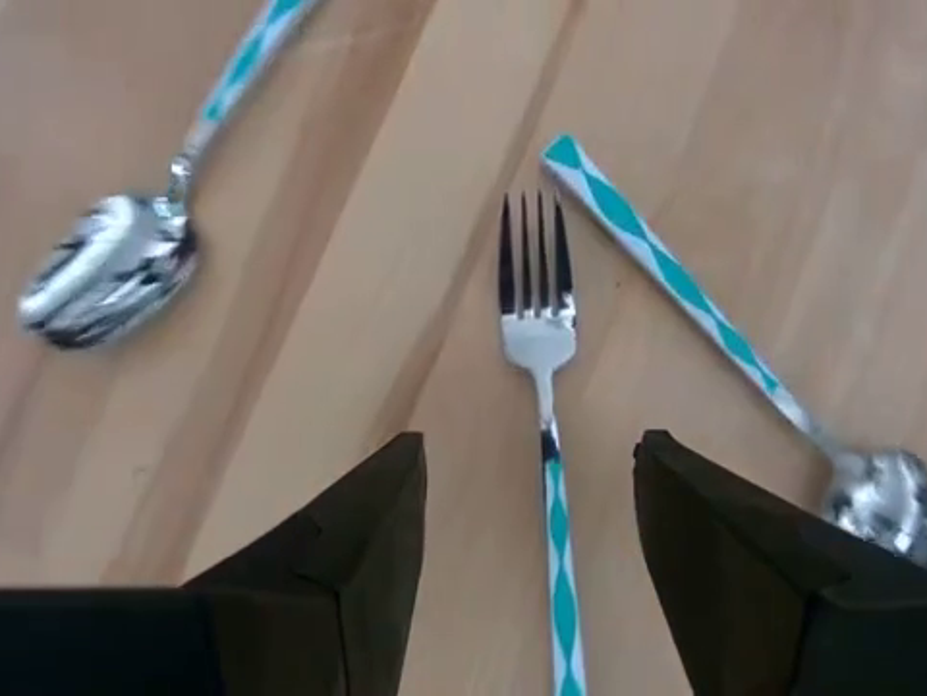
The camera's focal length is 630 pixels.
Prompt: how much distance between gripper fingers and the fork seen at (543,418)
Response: My estimate: 0.08 metres.

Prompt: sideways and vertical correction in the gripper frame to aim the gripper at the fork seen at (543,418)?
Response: Go 0.01 metres to the right and 0.03 metres down.

